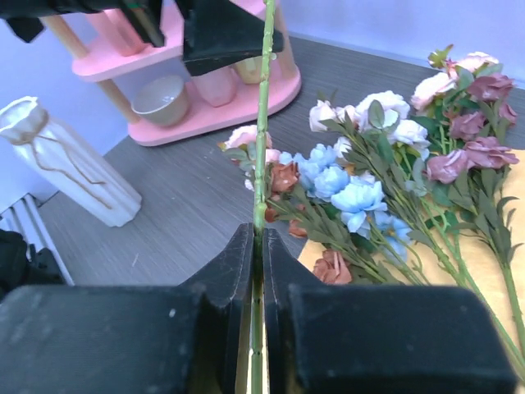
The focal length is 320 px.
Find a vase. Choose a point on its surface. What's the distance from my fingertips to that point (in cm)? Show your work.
Where the fingertips would meet: pixel (257, 235), depth: about 14.9 cm
Vase: pixel (43, 141), depth: about 43.1 cm
Forward = object depth - fingertip depth = 43.1 - 14.9 = 28.2 cm
Right of the fingertips: about -29.6 cm
Down from the fingertips: about -9.2 cm
Distance = sqrt(forward^2 + right^2 + down^2) = sqrt(28.2^2 + (-29.6)^2 + (-9.2)^2) = 41.9 cm
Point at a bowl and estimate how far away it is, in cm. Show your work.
Location: (166, 108)
Edges: (135, 112), (187, 94)
Span in pixels = sqrt((187 - 135)^2 + (112 - 94)^2) = 55 px
Actual span: about 10.9 cm
Distance = focal length * actual span / span in pixels = 320 * 10.9 / 55 = 63.4 cm
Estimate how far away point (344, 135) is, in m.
0.468
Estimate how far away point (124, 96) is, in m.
0.673
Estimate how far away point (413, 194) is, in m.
0.392
